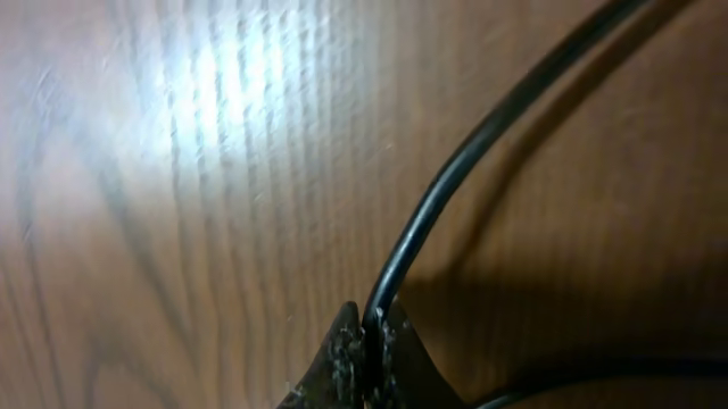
- depth of the point at [224, 218]
- Around 12.3 centimeters
- In this picture, how far from the camera is the point at [452, 298]?
- Around 11.2 centimeters
- What is the depth value of the point at [262, 337]?
- Around 13.5 centimeters
- Is the point at [246, 302] nearer to the camera than the point at [586, 391], or the other way round?
- The point at [586, 391]
- Along the viewing direction, how far away is the point at [139, 293]?
- Around 14.3 centimeters
